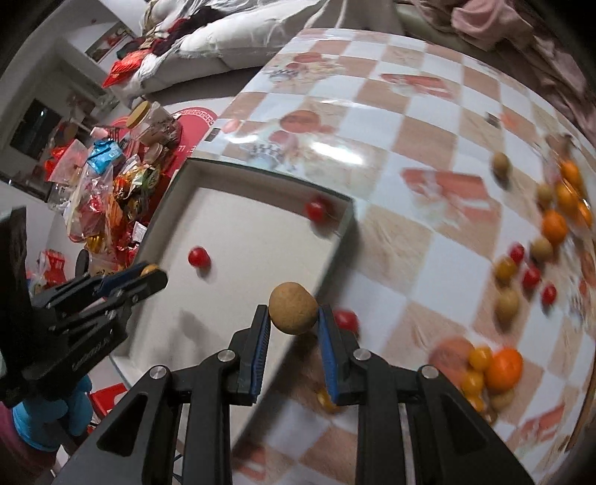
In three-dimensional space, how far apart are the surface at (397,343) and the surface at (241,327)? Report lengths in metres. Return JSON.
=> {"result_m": 0.139}
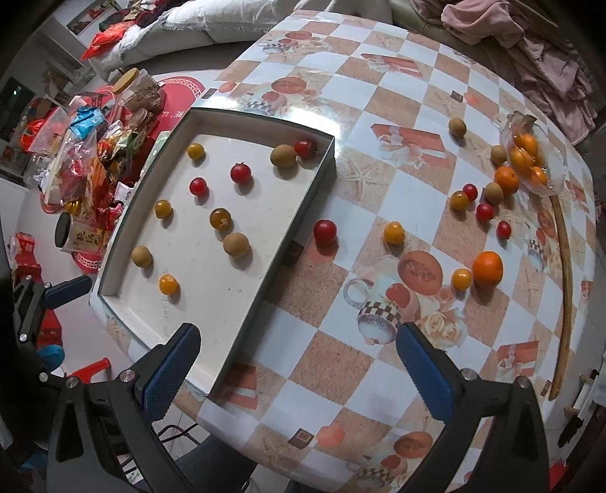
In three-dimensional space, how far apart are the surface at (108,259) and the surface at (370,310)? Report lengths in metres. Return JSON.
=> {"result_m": 0.324}
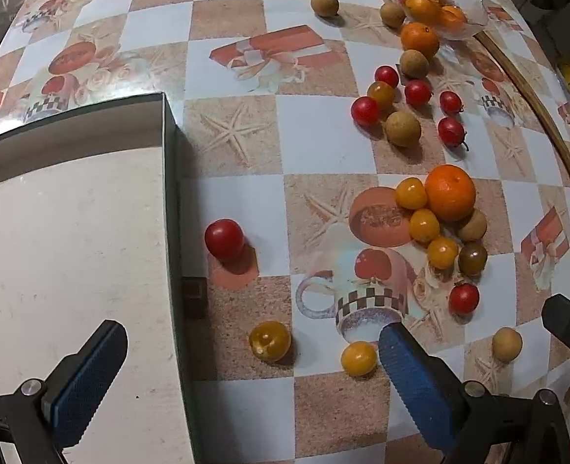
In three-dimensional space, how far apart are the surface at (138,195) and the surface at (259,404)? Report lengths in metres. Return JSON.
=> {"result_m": 0.154}
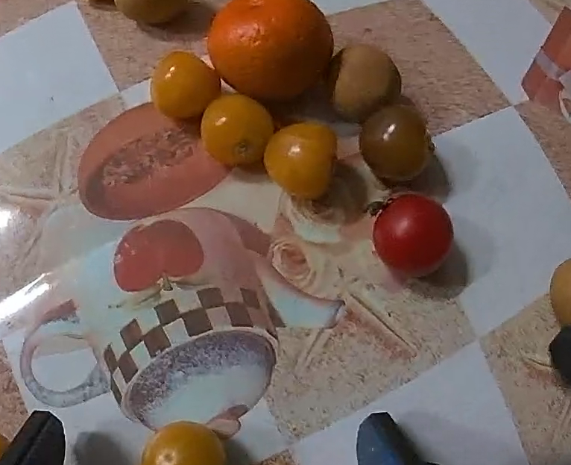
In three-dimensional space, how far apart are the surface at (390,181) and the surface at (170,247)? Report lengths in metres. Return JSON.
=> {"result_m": 0.071}
